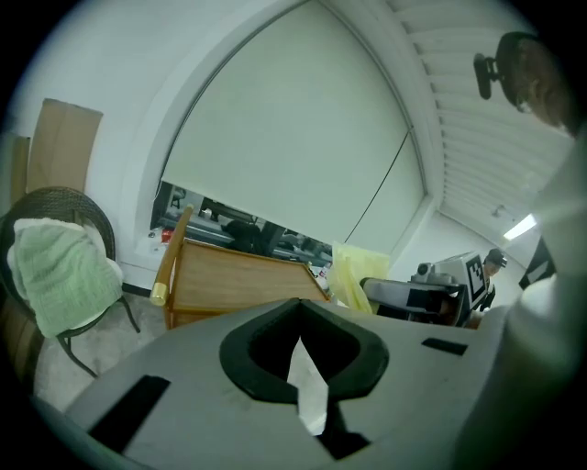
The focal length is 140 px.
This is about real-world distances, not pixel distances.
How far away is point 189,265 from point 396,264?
327.2 cm

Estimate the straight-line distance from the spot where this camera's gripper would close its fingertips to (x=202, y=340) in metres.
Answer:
0.08

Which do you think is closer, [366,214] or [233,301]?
[233,301]

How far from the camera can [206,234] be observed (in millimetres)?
952

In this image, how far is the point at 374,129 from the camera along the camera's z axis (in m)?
1.01

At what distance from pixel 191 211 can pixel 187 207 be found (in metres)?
0.02

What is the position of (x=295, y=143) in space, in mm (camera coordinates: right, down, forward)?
(-3, -593, 822)

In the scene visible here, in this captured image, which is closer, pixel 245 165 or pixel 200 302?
pixel 200 302

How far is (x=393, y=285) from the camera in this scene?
0.12 meters

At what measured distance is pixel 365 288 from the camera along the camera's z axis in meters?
0.14

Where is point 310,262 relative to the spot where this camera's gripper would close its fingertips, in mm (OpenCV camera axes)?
(164, 305, 1530)

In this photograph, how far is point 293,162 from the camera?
879 millimetres

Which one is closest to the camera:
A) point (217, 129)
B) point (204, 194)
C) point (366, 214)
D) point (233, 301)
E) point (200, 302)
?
point (200, 302)

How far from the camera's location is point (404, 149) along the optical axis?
4.319ft

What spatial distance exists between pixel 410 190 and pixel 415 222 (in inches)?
35.55

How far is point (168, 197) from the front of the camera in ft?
2.62

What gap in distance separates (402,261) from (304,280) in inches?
113.14

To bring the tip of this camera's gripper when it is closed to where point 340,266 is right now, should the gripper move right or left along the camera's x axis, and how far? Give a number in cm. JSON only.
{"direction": "right", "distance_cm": 4.0}

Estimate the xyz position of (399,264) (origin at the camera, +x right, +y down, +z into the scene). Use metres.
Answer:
(2.202, 0.674, 2.522)

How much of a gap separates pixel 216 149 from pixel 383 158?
5.034 ft

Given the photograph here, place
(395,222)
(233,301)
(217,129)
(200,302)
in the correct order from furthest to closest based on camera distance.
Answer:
1. (395,222)
2. (217,129)
3. (233,301)
4. (200,302)

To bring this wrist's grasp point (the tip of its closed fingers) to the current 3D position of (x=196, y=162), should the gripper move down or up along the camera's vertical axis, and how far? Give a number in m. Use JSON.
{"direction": "up", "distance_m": 0.448}

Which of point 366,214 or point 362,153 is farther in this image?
point 366,214

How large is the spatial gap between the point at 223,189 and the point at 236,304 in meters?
0.67

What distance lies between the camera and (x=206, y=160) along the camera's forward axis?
2.107 ft

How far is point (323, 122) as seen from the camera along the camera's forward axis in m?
0.82

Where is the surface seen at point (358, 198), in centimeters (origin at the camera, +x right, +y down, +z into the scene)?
(63.5, -35.4, 132.8)
